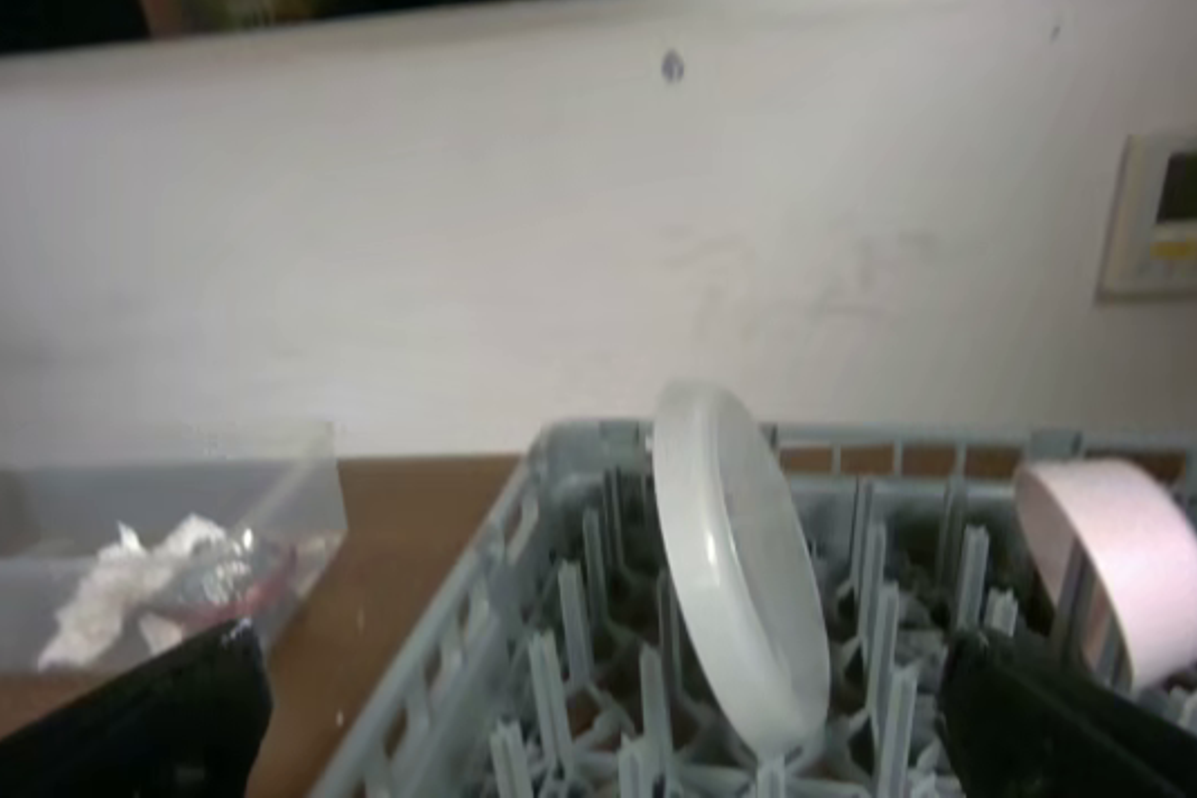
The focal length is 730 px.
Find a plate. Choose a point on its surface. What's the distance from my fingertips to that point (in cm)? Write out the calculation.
Where the fingertips would meet: pixel (604, 660), depth: about 9.5 cm
Plate: pixel (736, 561), depth: about 28.5 cm
Forward = object depth - fingertip depth = 28.5 - 9.5 = 19.0 cm
Right of the fingertips: about 5.1 cm
Down from the fingertips: about 3.1 cm
Total distance = sqrt(forward^2 + right^2 + down^2) = sqrt(19.0^2 + 5.1^2 + 3.1^2) = 19.9 cm
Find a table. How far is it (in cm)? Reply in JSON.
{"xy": [406, 548], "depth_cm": 57.9}
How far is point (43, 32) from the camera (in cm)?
59.9
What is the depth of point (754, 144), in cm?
58.1
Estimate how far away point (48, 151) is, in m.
0.635
